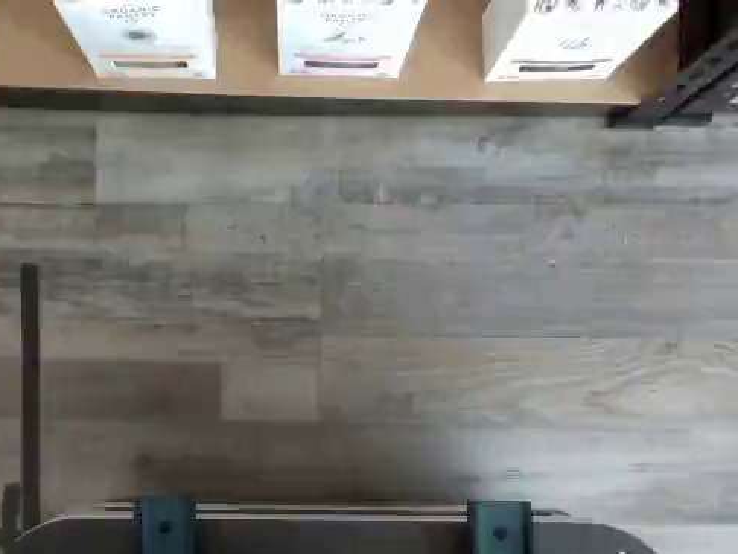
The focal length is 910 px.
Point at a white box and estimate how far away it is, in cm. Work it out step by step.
Location: (536, 38)
Opposite edges: (484, 40), (645, 40)
Span in pixels = 645 - 484 = 161 px
Real span: about 14.4 cm
Distance from the camera = focal length * real span / span in pixels = 910 * 14.4 / 161 = 81.4 cm
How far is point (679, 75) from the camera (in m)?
0.842
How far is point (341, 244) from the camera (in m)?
0.994
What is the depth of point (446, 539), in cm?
66.2
